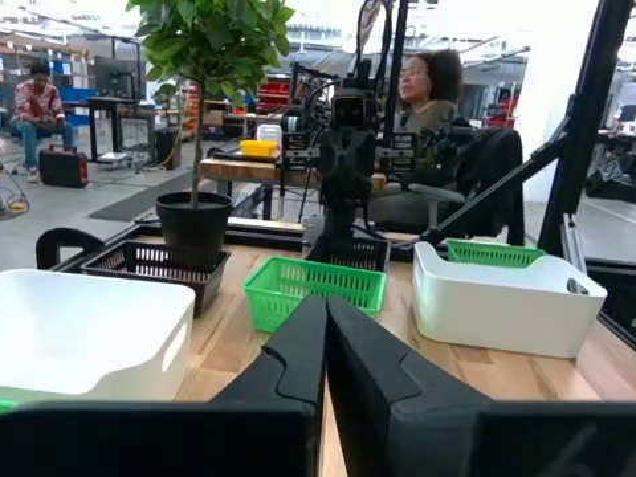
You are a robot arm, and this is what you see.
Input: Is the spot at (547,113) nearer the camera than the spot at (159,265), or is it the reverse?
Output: spot at (159,265)
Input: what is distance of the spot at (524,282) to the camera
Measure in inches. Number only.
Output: 23.6
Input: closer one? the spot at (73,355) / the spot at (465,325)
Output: spot at (73,355)
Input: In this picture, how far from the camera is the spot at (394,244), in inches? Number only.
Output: 30.5
